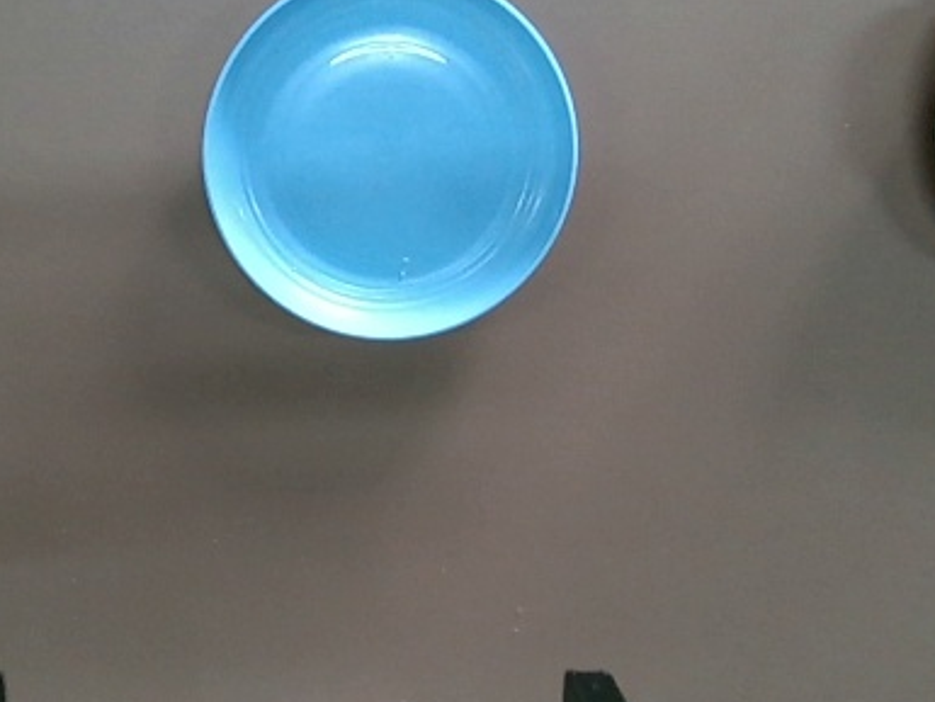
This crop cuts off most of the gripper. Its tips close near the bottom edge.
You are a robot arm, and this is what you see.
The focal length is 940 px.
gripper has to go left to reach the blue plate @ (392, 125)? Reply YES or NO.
NO.
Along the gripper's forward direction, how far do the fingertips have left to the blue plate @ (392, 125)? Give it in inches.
14.2 inches.
